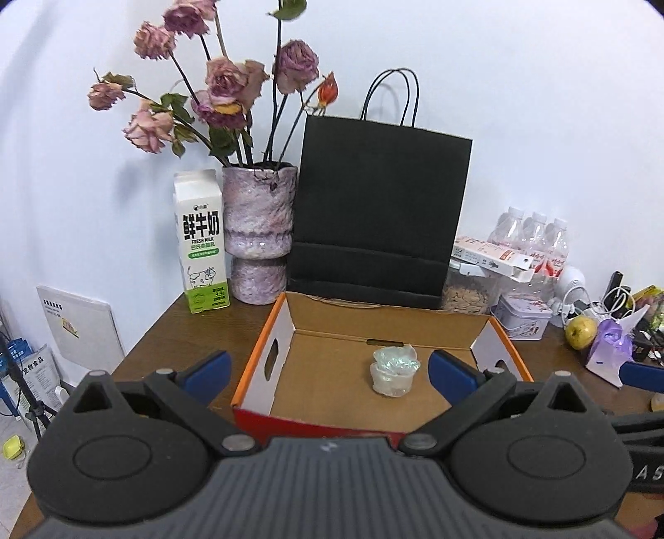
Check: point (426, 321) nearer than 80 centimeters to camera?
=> Yes.
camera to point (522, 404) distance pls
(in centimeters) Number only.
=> 7.9
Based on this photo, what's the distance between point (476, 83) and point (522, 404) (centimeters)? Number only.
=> 58.5
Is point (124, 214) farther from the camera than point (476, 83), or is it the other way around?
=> point (124, 214)
